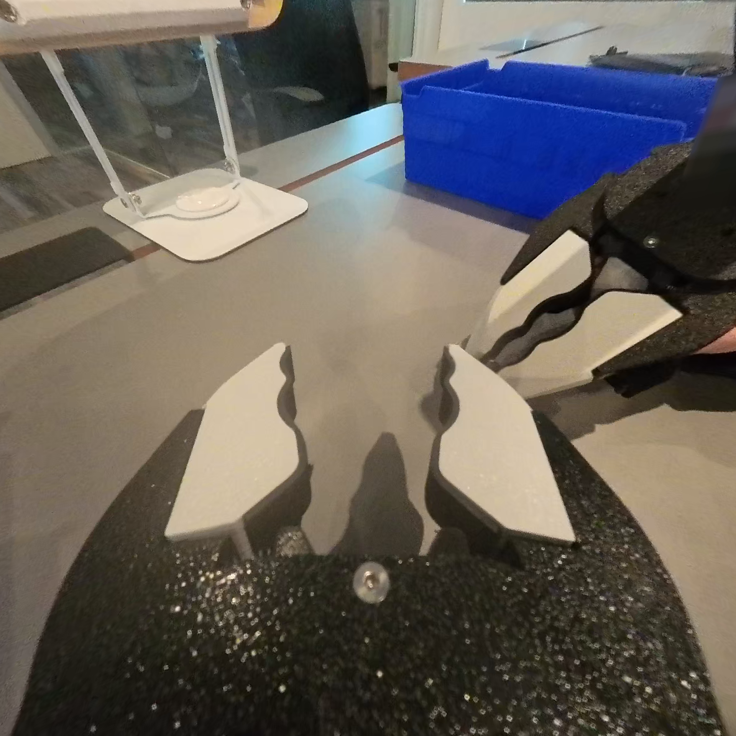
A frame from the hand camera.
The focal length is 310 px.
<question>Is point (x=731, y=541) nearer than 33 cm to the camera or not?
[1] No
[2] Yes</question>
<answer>2</answer>
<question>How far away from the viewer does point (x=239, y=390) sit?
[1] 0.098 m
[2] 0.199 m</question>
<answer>1</answer>
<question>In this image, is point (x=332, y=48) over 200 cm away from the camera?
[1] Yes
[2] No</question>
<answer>2</answer>
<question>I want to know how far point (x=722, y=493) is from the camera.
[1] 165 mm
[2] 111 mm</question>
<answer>1</answer>
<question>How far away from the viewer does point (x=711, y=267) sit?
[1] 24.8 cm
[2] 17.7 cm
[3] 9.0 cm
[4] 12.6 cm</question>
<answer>4</answer>
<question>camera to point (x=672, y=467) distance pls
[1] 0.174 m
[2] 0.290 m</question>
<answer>1</answer>
